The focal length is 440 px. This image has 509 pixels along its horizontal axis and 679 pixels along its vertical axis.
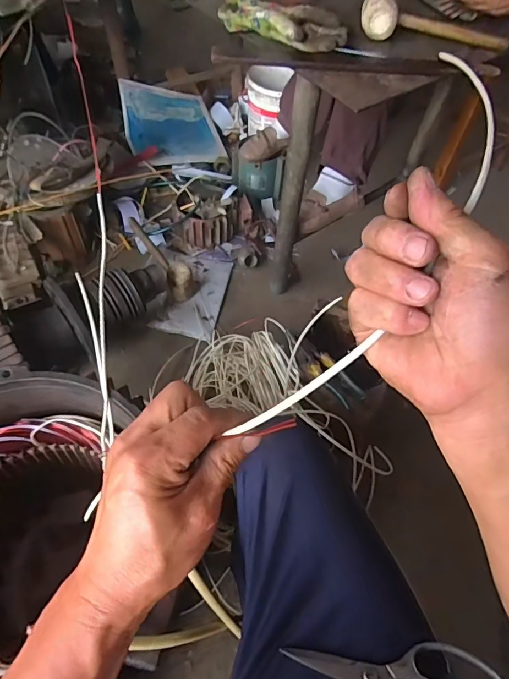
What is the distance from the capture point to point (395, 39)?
0.77m

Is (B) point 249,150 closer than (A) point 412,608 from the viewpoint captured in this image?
No

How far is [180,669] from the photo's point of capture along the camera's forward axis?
75.1 cm

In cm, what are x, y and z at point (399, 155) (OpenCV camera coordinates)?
(40.4, -51.3, 121.3)

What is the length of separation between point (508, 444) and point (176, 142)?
5.064ft

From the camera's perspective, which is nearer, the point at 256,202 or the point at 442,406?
the point at 442,406

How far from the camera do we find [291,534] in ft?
1.54

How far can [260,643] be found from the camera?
0.44 metres

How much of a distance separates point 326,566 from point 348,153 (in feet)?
3.07

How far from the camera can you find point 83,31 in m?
1.84

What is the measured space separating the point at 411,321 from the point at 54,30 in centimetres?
213.5

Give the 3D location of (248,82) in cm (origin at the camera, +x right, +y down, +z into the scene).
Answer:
(-2.1, -90.4, 153.0)

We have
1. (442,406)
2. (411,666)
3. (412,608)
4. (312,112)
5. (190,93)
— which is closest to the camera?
(442,406)

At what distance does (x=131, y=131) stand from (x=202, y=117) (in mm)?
290

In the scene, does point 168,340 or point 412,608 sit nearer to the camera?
point 412,608

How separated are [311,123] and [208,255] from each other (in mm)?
580

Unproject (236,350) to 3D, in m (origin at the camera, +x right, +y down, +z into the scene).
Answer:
(-0.041, 0.024, 1.017)

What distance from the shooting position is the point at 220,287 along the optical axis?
1.26 metres

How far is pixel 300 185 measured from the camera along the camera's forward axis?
37.43 inches

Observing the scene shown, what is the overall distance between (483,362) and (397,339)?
0.04 meters

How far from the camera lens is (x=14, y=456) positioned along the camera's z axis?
2.074ft

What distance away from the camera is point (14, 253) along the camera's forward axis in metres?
1.05

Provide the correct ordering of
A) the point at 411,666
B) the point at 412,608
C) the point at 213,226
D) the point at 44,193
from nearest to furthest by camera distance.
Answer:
the point at 411,666 < the point at 412,608 < the point at 44,193 < the point at 213,226
